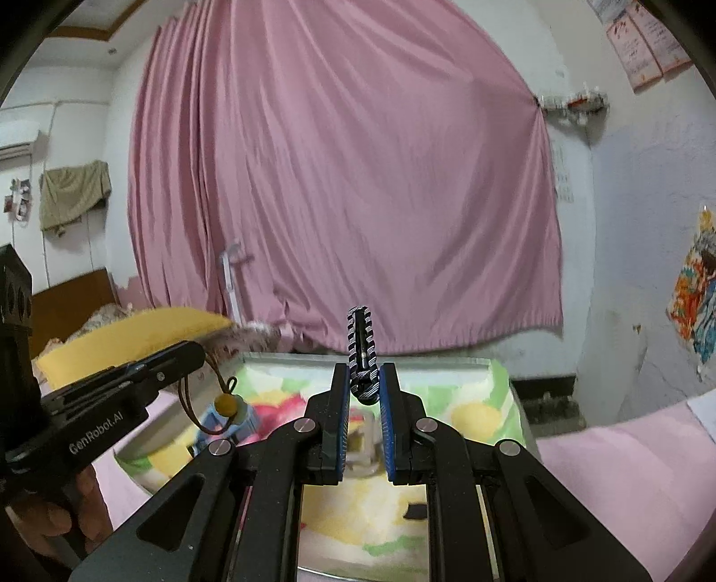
lens-to-point (376,175) distance ... 1.005 m.
depth to the black-and-white toothed hair clip ... 0.129 m.
distance from camera to the glossy tray table at pixel (500,371) ... 0.264 m.
